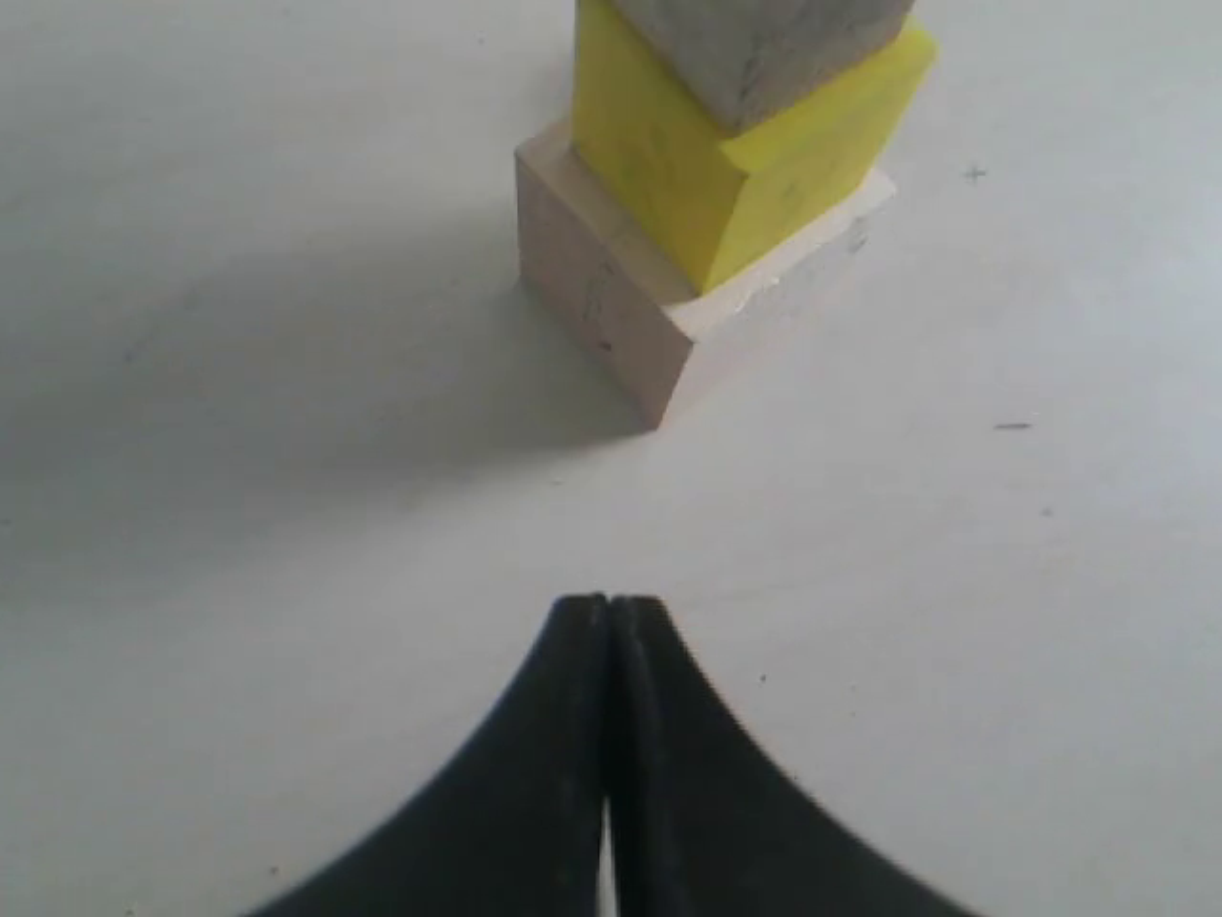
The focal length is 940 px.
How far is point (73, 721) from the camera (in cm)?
28.1
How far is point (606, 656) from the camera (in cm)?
9.9
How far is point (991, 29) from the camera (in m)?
0.397
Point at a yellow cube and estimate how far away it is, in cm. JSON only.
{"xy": [718, 199], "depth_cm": 21.6}
